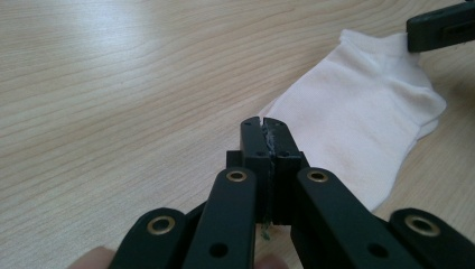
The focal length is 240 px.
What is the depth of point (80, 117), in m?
0.129
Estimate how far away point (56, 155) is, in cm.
11.5
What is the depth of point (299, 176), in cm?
7.5
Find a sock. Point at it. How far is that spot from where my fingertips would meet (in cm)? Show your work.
Where the fingertips would meet: pixel (258, 150), depth ≈ 11.4 cm
Sock: pixel (359, 109), depth ≈ 17.2 cm
Ahead = object depth - fingertip depth = 17.2 - 11.4 = 5.8 cm
Right of the fingertips ≈ 7.7 cm
Down from the fingertips ≈ -2.6 cm
Total distance = sqrt(ahead^2 + right^2 + down^2) = sqrt(5.8^2 + 7.7^2 + (-2.6)^2) = 10.0 cm
